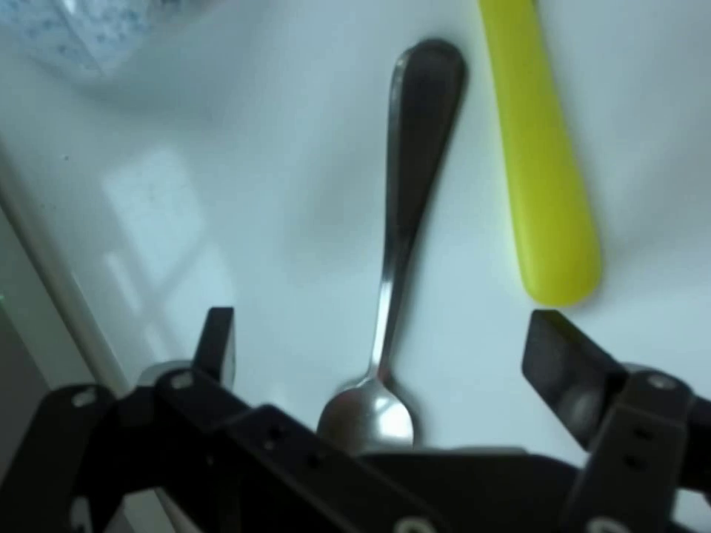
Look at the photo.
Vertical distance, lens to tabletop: 164 mm
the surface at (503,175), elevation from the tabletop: 0 mm
